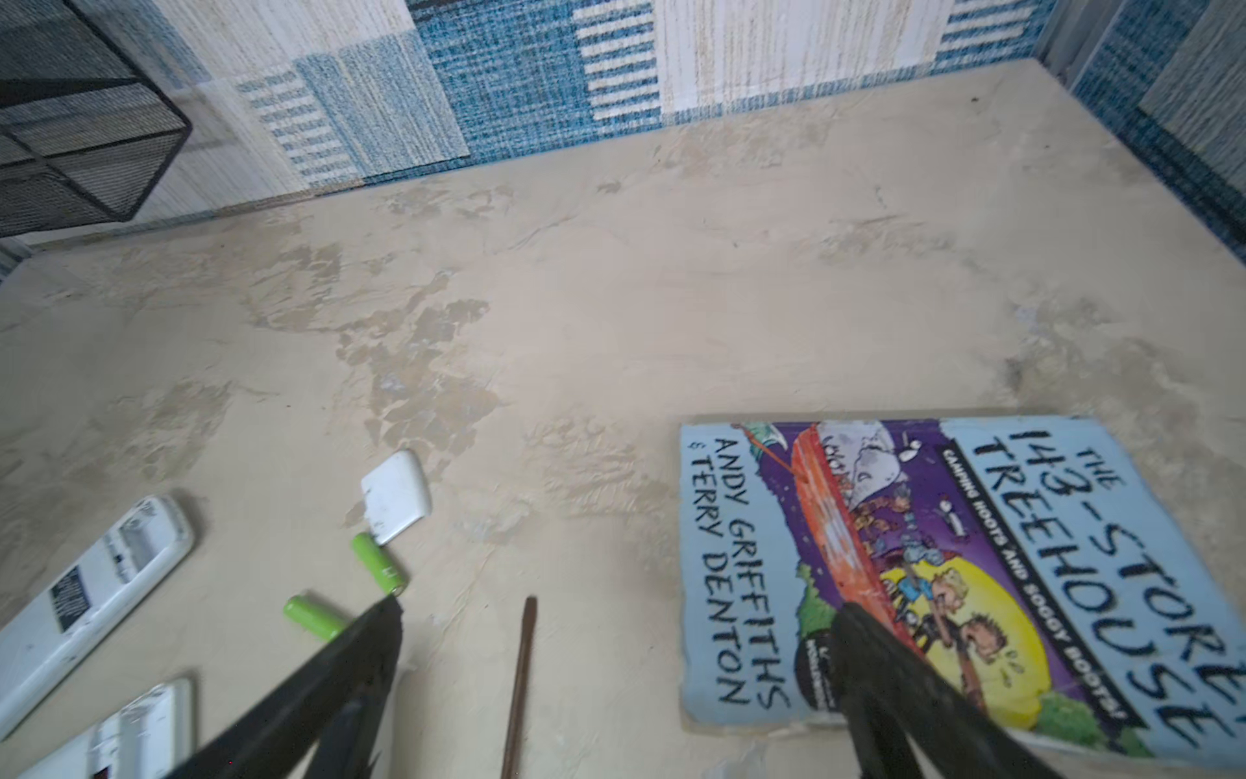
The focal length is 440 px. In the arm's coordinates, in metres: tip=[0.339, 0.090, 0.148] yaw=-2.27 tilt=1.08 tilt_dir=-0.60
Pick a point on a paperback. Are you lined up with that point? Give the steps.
Paperback: pixel (742, 539)
Where the gripper would land if it went straight down: (667, 674)
Error right in the picture ≈ 0.040 m
Error up in the picture ≈ 0.048 m
Picture right, in the arm's axes = (cos(yaw), sin(yaw)) = (cos(-2.27), sin(-2.27)) = (-0.644, -0.765)
Picture up, in the arm's axes = (-sin(yaw), cos(yaw)) = (0.765, -0.644)
Move = error right × picture right + error up × picture up = 0.040 × (-0.644, -0.765) + 0.048 × (0.765, -0.644) = (0.011, -0.062) m
Target = tip + move = (0.339, 0.090) + (0.011, -0.062) = (0.350, 0.028) m
Length of the move = √(0.011² + (-0.062)²) = 0.063 m
Lined up (within 0.02 m)? 0.063 ≥ 0.02, so no
